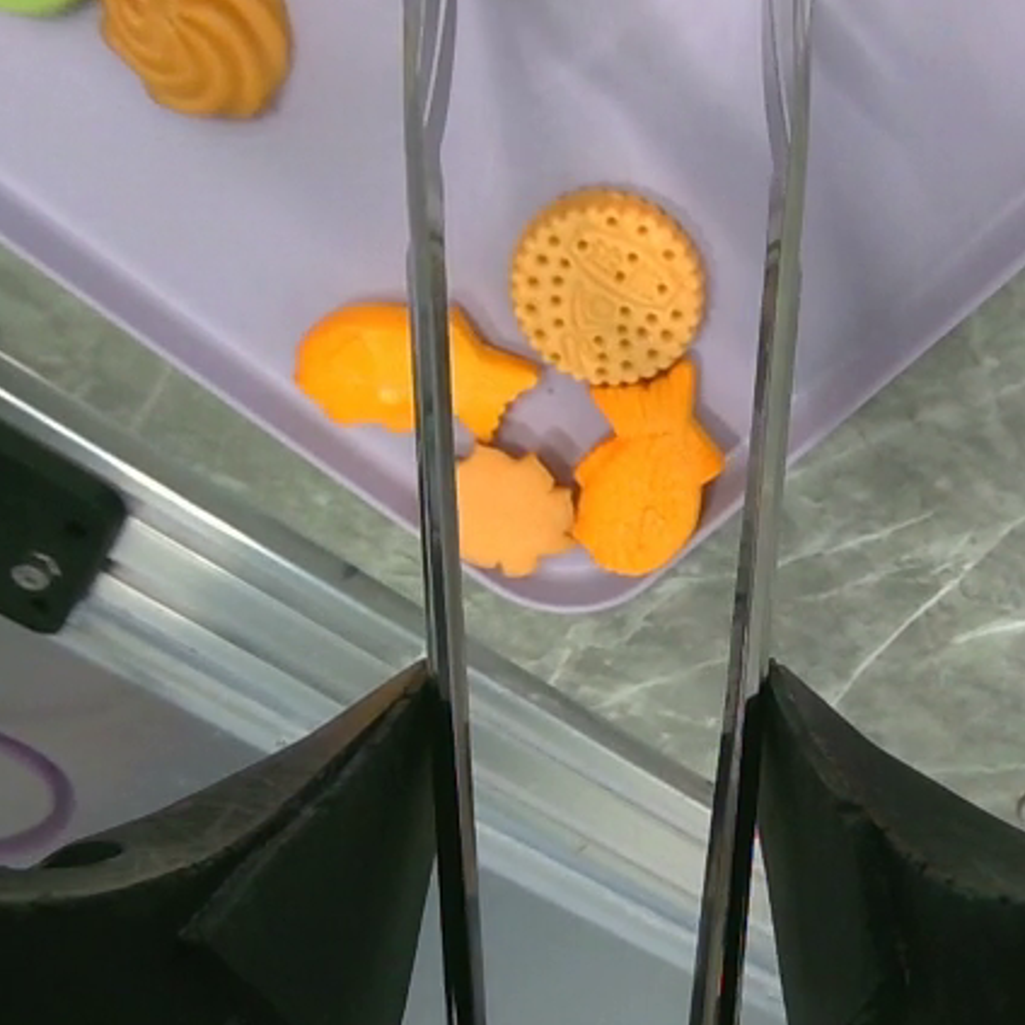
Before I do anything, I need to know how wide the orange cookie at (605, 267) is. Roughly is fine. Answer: Width-wise, the orange cookie at (605, 267) comes in at 5 centimeters.
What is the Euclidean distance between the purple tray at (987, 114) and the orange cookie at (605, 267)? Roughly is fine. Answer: Measured in 3D, the distance from the purple tray at (987, 114) to the orange cookie at (605, 267) is 9 centimeters.
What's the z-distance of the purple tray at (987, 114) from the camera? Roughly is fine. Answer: Measured from the camera, the purple tray at (987, 114) is 21 centimeters away.
